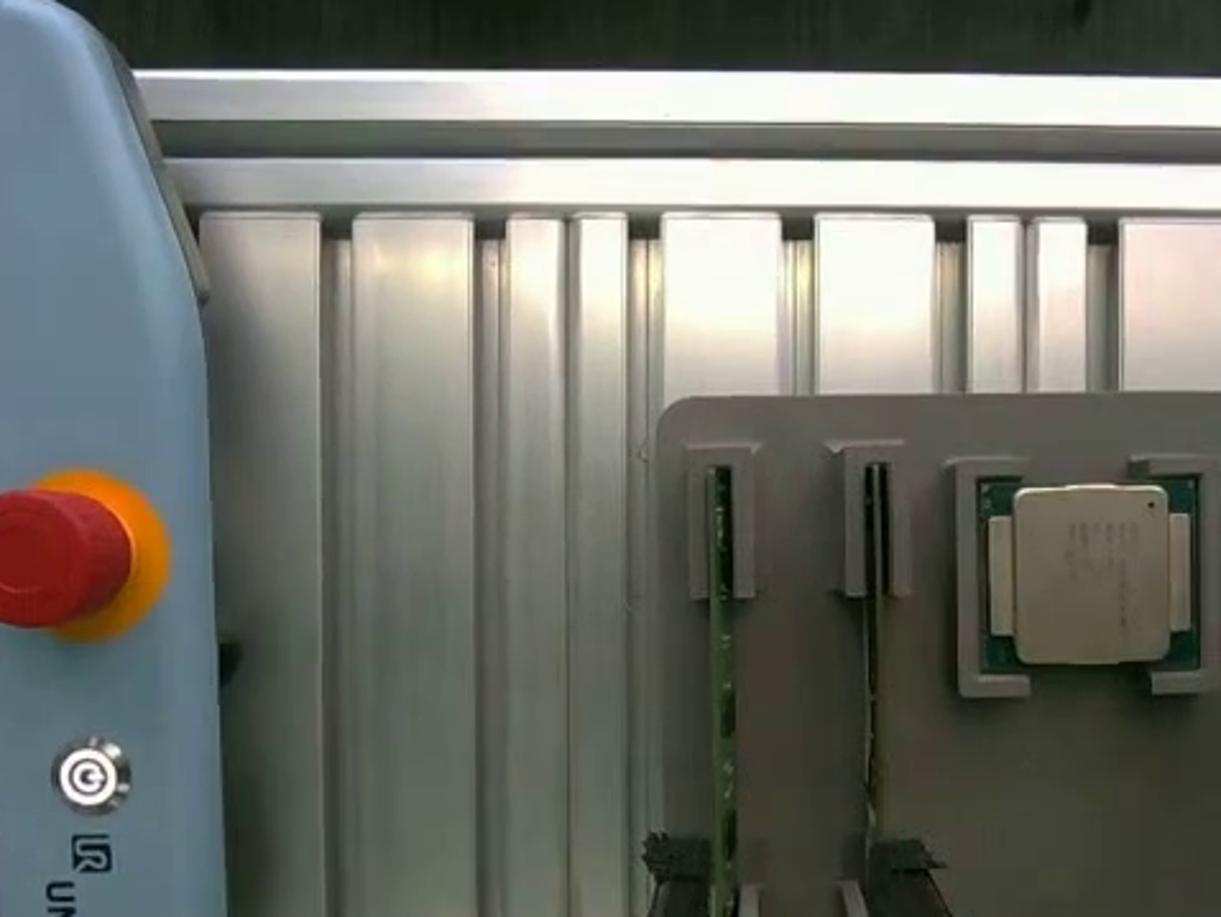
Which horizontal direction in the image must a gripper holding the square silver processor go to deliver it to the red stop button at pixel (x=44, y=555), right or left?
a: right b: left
b
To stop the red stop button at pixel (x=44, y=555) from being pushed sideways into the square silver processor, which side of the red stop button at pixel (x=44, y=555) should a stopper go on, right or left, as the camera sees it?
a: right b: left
a
